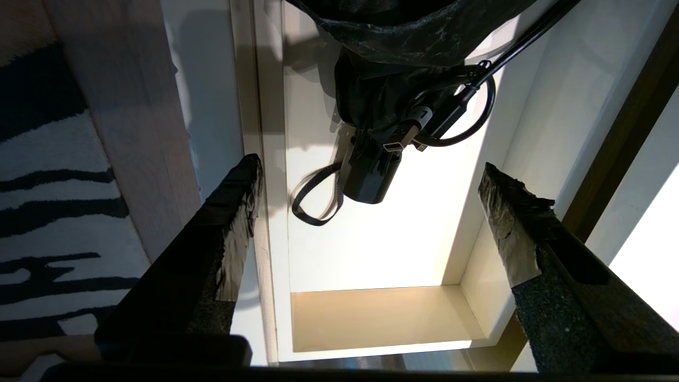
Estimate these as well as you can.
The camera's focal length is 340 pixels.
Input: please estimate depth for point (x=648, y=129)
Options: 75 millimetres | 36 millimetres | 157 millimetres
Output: 157 millimetres
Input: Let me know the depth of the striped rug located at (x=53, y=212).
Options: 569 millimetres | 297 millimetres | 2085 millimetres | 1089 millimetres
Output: 569 millimetres
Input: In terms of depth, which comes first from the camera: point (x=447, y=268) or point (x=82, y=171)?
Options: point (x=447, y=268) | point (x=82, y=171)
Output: point (x=447, y=268)
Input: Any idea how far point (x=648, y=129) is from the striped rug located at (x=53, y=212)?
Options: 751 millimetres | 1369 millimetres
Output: 751 millimetres
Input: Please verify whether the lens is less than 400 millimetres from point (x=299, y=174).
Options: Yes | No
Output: Yes
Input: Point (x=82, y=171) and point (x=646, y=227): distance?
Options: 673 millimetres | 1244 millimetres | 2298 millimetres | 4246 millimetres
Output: 673 millimetres
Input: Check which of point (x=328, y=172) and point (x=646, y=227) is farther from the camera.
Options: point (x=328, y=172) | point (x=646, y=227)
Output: point (x=328, y=172)
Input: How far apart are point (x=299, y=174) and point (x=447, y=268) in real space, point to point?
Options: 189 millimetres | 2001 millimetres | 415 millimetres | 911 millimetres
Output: 189 millimetres
